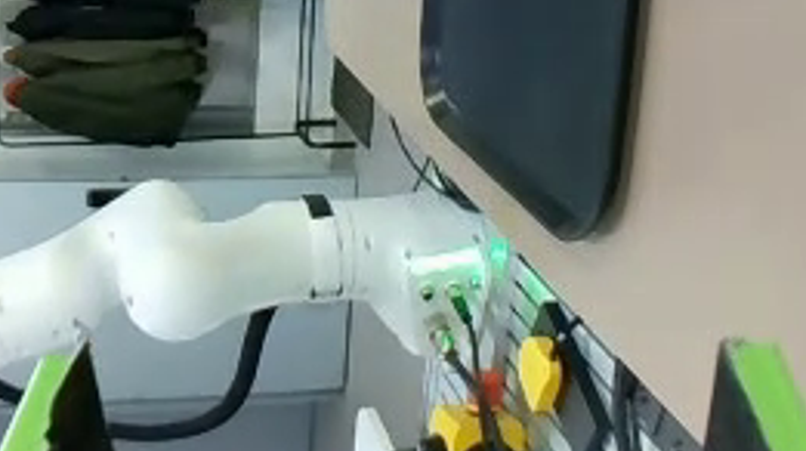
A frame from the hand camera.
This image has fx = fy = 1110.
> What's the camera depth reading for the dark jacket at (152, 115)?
437.7 centimetres.
